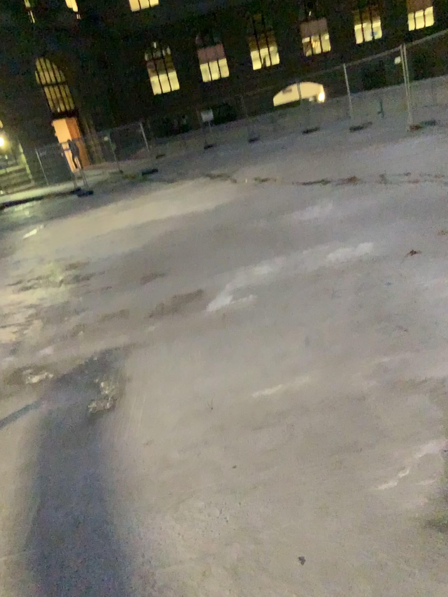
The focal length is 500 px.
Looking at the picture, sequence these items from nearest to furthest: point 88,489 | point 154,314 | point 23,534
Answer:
point 23,534, point 88,489, point 154,314

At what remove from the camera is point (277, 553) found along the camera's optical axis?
5.81 ft

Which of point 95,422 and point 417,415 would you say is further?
point 95,422

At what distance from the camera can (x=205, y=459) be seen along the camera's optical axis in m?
2.32

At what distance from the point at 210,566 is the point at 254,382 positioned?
47.9 inches

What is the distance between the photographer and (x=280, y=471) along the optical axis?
2131 mm

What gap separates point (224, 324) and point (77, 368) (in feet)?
3.76

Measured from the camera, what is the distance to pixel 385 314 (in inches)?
129

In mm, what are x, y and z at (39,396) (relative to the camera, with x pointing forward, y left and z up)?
(3369, 1242, -709)

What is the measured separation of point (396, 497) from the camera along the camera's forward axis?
6.13ft

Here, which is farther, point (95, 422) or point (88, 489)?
point (95, 422)

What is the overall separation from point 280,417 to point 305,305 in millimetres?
1474

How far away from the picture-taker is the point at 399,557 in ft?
5.43

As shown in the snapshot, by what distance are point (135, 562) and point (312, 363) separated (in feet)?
4.82

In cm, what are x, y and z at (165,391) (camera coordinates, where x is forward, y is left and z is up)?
(302, 35, -61)

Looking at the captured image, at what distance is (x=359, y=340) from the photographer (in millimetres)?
3025

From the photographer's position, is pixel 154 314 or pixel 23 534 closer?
pixel 23 534

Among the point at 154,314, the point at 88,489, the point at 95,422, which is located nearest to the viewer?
the point at 88,489

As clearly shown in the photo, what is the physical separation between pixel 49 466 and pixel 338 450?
1.46 meters

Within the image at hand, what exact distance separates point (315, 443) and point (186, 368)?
1.21 m

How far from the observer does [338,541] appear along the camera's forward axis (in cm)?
176

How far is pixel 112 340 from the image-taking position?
13.3ft

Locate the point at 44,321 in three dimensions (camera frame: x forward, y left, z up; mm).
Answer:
(4953, 1779, -298)
